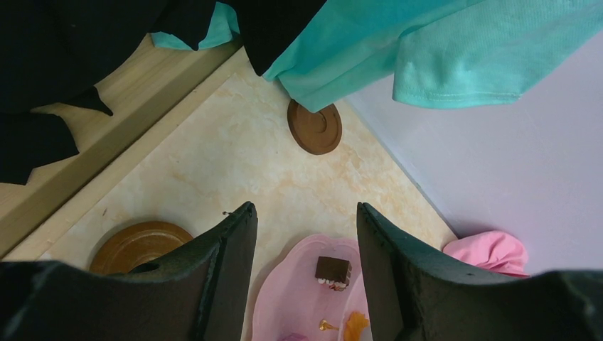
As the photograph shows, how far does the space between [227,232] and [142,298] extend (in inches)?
2.18

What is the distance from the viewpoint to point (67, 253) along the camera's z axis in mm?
284

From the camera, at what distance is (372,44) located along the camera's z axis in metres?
0.310

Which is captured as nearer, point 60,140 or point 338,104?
point 60,140

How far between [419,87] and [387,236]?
20.9 cm

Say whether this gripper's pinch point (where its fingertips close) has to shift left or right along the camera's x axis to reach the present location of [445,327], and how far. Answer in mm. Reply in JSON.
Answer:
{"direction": "right", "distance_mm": 26}

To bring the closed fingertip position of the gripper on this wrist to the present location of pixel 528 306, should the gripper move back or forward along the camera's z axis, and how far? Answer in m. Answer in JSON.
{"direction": "back", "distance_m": 0.110}

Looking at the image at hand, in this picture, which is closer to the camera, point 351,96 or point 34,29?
point 34,29

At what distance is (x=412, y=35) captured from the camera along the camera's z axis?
270mm

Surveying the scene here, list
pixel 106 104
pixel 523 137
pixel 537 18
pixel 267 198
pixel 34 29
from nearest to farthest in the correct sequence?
pixel 34 29 < pixel 537 18 < pixel 106 104 < pixel 267 198 < pixel 523 137

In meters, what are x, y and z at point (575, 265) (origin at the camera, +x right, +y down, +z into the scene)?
(0.618, 0.218, 0.697)

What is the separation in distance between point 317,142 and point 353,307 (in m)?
0.268

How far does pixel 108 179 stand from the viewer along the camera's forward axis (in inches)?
12.14

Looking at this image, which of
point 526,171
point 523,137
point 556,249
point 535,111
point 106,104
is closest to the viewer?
point 106,104

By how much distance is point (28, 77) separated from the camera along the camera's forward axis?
7.49 inches

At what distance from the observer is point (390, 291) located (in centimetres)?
9.0

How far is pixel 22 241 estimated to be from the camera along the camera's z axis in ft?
0.869

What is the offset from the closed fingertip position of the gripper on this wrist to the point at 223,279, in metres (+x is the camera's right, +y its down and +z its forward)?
(-0.024, 0.013, -0.060)

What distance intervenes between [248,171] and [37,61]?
0.856ft

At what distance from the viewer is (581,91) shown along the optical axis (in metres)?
0.432

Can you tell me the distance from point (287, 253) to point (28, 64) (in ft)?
1.121

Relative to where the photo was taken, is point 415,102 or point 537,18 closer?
point 537,18

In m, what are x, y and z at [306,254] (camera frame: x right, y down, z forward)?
(0.000, 0.124, 0.451)

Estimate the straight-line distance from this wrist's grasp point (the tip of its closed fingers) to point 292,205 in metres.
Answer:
0.309

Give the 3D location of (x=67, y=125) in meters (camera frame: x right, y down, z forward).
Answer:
(-0.233, -0.044, 0.296)

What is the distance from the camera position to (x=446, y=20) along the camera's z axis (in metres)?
0.246

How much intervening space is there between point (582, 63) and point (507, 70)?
0.252 m
